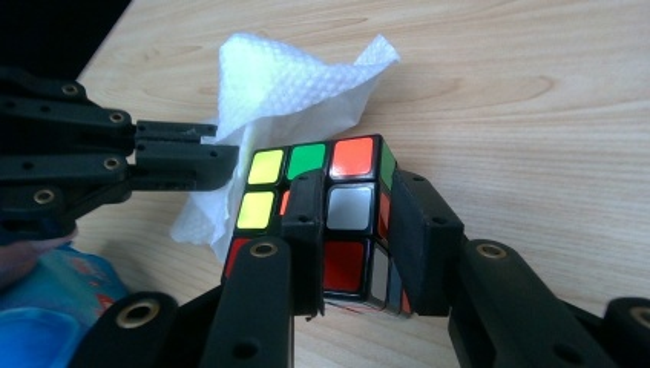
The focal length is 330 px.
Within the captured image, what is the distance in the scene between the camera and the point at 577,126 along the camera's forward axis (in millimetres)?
142

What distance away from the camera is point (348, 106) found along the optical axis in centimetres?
16.1

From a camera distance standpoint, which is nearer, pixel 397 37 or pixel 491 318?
pixel 491 318

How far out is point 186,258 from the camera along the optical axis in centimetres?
21.0

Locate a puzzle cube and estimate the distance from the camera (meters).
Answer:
[348,209], 0.093 meters

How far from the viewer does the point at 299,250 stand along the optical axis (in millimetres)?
75

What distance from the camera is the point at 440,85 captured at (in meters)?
0.182

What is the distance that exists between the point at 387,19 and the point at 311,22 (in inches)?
2.58

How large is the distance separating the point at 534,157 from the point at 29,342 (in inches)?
9.05

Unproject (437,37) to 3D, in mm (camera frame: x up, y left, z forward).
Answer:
(87, -67, 198)

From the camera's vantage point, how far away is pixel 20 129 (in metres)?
0.124

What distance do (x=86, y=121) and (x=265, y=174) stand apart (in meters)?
0.076

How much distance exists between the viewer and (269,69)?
13.0cm

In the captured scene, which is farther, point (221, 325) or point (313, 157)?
point (313, 157)

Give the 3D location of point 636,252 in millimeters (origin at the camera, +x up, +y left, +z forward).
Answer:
(-24, -109, 116)

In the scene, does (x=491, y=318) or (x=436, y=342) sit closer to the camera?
(x=491, y=318)

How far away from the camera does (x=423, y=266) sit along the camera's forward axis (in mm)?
74

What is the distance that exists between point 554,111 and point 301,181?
0.128 m
